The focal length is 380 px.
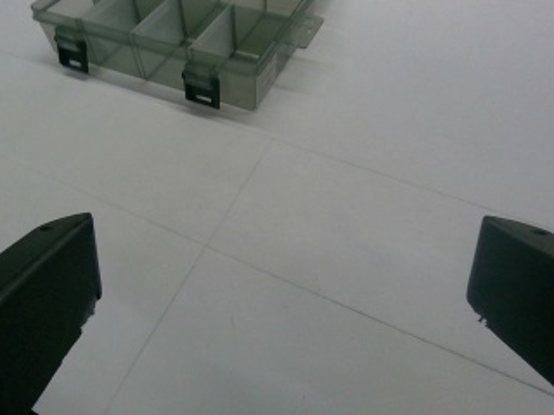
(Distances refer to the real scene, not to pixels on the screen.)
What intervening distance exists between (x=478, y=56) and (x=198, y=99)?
234mm

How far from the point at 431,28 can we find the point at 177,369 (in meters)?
0.343

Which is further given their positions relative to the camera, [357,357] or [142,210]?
[142,210]

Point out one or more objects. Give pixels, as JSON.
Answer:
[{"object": "box", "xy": [175, 44]}]

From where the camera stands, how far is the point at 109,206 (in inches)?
8.98

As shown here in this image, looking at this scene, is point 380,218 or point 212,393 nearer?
point 212,393

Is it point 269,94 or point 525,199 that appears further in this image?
point 269,94

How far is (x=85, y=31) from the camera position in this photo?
26.9cm

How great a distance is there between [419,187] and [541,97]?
5.42 inches

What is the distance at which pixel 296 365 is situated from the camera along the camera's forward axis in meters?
0.182

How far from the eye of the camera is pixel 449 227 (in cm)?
23.0

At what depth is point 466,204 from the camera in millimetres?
239

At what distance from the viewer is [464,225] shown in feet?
0.757

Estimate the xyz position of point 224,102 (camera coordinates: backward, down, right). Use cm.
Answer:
(-27.3, -7.7, -3.9)

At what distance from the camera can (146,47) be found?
25.8 cm

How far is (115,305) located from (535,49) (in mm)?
379

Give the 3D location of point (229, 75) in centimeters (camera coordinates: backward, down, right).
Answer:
(-24.9, -8.9, -3.2)

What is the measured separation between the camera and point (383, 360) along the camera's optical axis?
0.186 m
